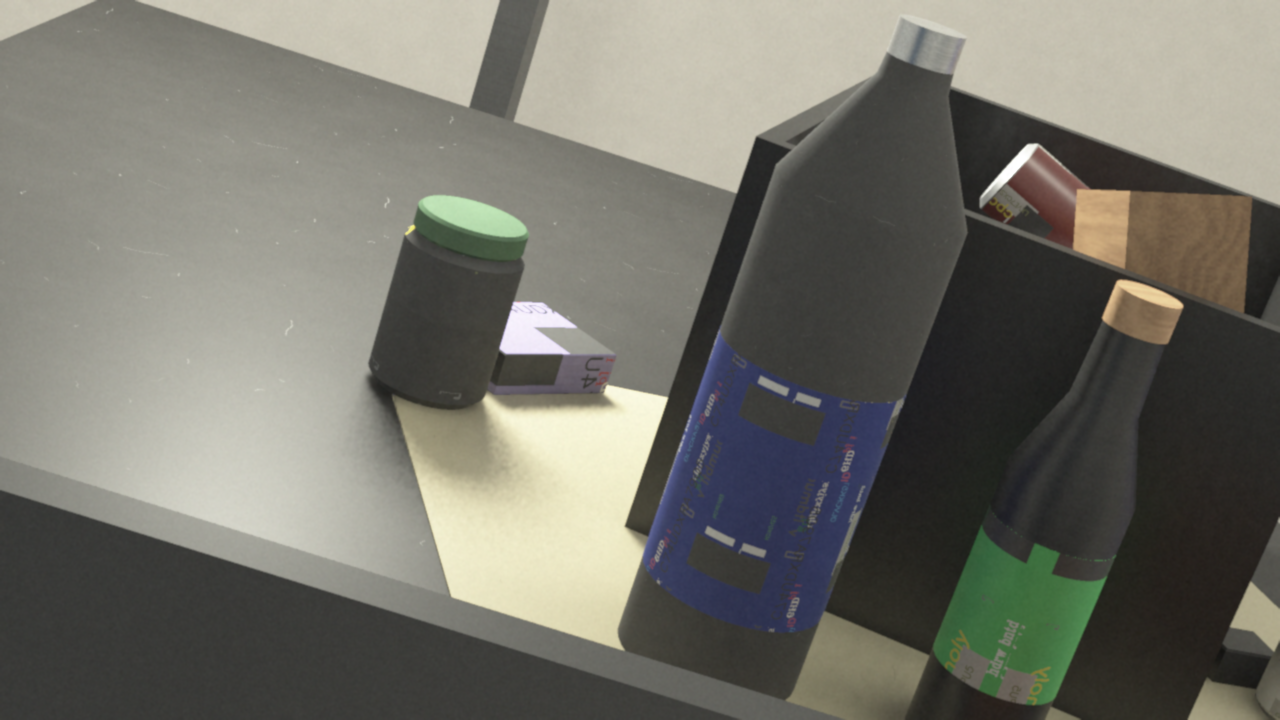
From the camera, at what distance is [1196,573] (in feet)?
3.154

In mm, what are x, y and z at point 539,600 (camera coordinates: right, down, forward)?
(-47, 113, 933)

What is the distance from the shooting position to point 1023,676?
2.915 ft

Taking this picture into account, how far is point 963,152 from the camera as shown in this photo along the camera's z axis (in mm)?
1335

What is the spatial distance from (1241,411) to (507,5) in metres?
1.875

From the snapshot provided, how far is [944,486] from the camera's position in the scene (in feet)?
3.242

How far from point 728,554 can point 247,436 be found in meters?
0.279

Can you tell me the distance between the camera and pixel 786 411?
2.780ft

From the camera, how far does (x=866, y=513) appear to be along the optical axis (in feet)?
3.292

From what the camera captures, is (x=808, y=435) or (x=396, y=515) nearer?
(x=808, y=435)

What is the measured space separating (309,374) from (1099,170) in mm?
546

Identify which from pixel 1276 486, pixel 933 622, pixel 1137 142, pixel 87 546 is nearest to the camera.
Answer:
pixel 87 546

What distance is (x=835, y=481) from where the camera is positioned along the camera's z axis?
862 mm

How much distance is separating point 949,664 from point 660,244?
29.23 inches

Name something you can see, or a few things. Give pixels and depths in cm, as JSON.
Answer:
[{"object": "jar", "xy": [449, 303], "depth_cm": 108.9}]

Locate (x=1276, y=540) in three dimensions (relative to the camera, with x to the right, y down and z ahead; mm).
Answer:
(441, 125, 1371)

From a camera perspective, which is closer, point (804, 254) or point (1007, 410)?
point (804, 254)

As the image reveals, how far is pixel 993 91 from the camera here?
4.282 meters
